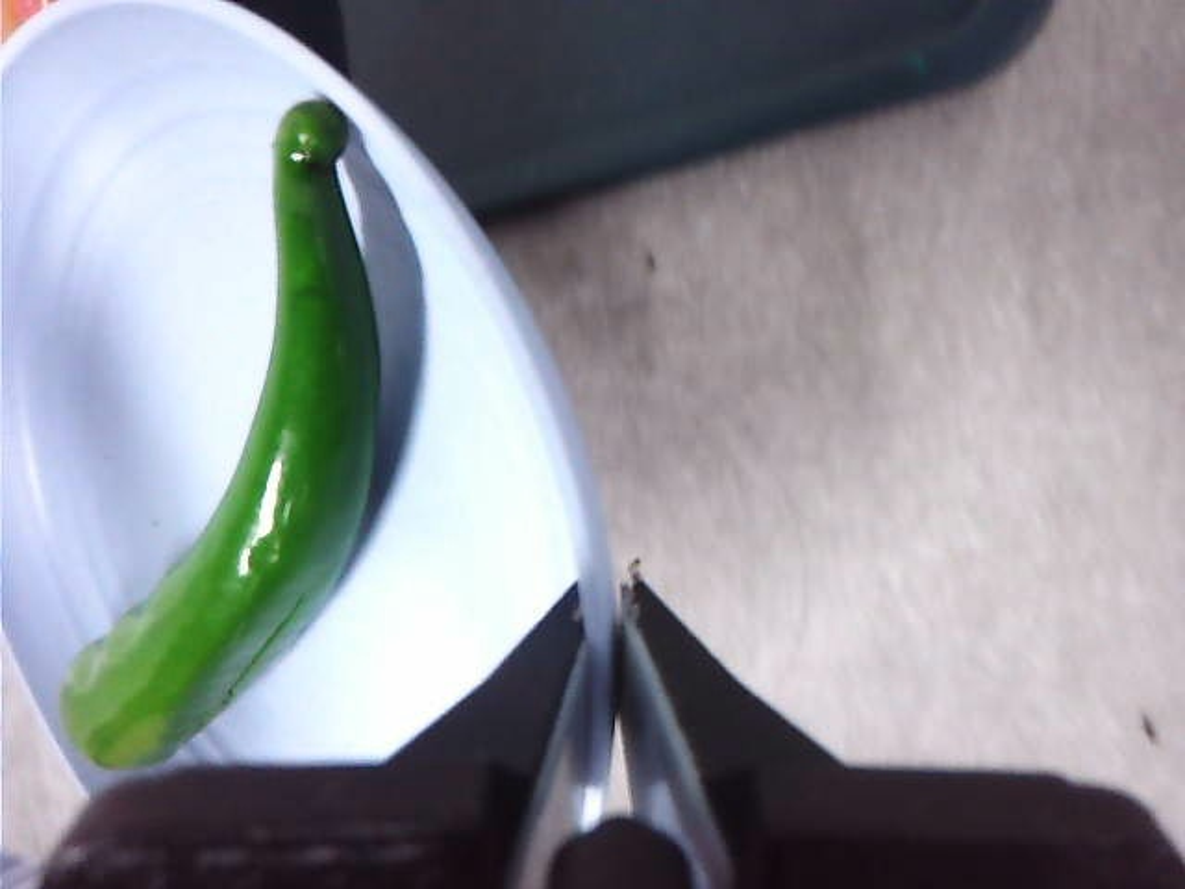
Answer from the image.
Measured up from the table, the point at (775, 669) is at 0.0 cm.
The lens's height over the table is 21.5 cm.
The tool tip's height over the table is 11.3 cm.
